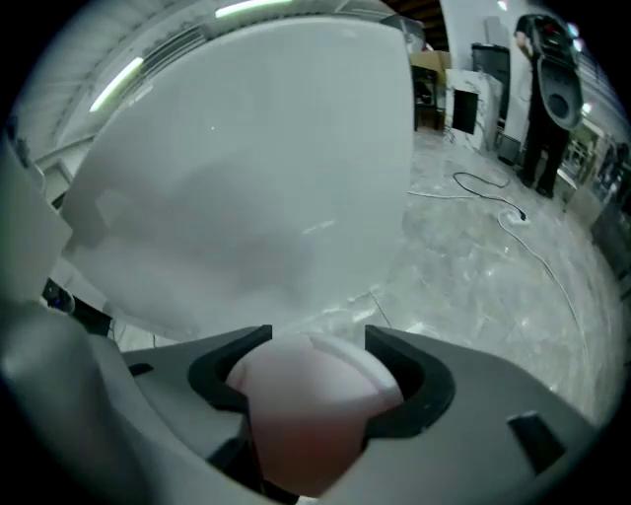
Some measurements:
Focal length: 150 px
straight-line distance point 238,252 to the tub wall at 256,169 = 111 mm
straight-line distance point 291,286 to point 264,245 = 132 mm
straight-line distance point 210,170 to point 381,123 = 184 mm
